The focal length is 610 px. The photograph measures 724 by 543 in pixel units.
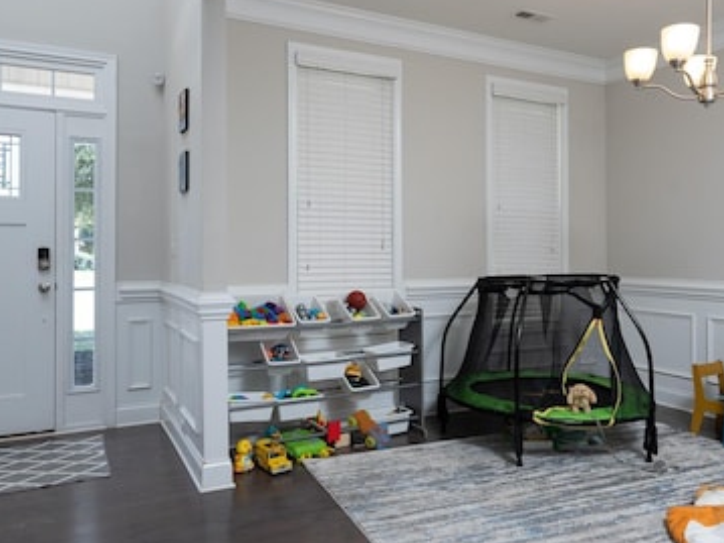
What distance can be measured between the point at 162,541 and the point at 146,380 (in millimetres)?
1818

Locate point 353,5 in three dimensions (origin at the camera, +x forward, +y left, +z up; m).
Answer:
(3.83, 0.05, 1.71)

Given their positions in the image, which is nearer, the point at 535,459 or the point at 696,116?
the point at 535,459

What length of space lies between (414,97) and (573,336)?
1.94m

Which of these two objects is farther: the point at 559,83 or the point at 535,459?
the point at 559,83

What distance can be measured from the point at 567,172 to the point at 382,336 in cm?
209

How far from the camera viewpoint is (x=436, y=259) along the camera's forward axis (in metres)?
4.39

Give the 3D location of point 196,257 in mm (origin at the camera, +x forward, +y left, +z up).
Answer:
(3166, 859, 78)

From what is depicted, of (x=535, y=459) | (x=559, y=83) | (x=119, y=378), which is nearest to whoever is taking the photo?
(x=535, y=459)

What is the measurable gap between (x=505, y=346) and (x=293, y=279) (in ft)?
4.58

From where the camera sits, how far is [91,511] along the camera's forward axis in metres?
2.78

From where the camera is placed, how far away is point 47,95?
12.5 feet

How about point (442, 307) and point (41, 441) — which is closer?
point (41, 441)

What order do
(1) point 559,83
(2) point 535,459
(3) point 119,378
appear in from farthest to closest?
1. (1) point 559,83
2. (3) point 119,378
3. (2) point 535,459

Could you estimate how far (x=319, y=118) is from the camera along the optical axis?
13.0 feet

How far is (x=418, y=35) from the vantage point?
4181mm

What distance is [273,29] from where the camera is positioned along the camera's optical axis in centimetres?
378

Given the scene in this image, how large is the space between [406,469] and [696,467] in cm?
153

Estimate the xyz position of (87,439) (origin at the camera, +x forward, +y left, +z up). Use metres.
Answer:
(3.80, 1.68, -1.02)

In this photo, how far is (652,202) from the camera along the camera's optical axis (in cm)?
466

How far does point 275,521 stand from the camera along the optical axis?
2.67 metres

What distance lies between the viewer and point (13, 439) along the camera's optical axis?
3.76 metres

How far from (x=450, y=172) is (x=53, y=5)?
2837 mm
